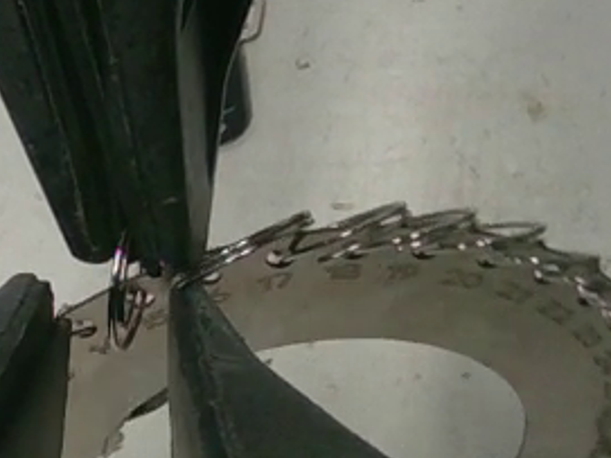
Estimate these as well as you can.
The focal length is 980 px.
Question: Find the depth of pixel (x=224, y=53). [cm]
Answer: 13.3 centimeters

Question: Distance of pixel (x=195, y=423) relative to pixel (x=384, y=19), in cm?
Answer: 27.5 centimeters

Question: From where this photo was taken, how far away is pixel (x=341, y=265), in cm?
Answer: 15.1 centimeters

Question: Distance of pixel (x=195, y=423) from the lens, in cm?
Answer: 9.2 centimeters

